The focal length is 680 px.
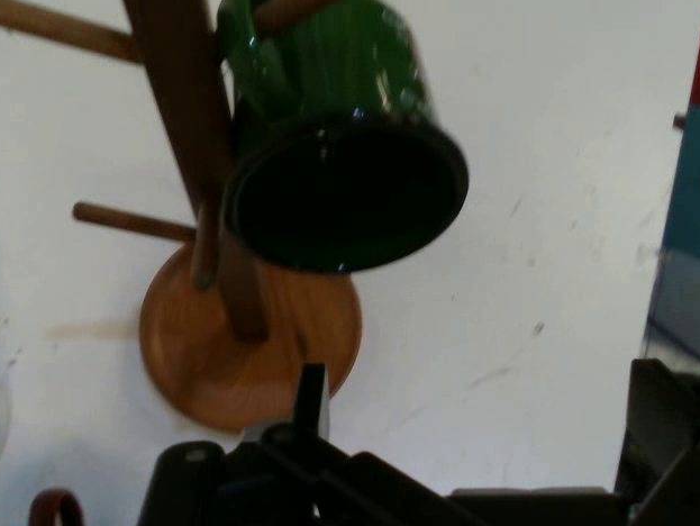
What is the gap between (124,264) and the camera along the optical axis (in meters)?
0.496

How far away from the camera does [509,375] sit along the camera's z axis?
462 millimetres

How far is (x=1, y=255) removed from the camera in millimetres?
497

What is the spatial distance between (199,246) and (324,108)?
70 mm

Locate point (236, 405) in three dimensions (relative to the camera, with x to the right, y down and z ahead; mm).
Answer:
(-74, 92, 442)

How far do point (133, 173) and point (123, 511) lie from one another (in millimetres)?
250

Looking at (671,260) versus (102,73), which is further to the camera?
(671,260)

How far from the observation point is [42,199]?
20.40 inches

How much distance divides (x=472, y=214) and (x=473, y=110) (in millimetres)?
100

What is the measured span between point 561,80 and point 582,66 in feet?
0.082

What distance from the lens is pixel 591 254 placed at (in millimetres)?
506

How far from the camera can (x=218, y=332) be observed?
0.464 metres

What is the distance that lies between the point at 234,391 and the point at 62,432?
112 mm

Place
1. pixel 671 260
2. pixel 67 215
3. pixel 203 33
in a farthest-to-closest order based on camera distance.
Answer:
pixel 671 260
pixel 67 215
pixel 203 33

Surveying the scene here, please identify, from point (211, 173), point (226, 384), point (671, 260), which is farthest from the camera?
point (671, 260)

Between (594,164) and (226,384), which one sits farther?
(594,164)

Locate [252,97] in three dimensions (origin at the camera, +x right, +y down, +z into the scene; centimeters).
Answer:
(-3.2, -5.5, 22.4)

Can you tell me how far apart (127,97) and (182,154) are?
1.135ft

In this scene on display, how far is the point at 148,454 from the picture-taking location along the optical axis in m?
0.436

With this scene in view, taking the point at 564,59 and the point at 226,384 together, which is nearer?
the point at 226,384

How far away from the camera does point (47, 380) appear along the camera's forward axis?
1.498 ft

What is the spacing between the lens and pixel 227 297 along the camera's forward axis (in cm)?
39.3

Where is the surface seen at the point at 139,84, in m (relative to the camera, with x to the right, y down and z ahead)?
(-0.175, -0.148, 0.570)
